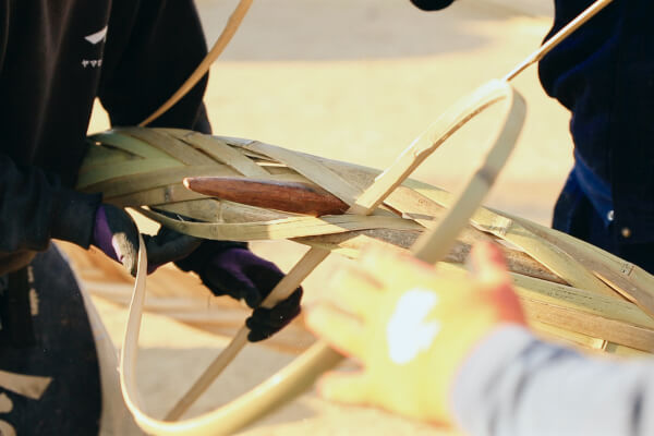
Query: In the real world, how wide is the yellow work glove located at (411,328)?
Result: roughly 12.8 cm
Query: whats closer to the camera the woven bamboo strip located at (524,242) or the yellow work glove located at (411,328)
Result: Going with the yellow work glove.
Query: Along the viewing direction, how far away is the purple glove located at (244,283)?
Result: Maybe 139.2 cm.
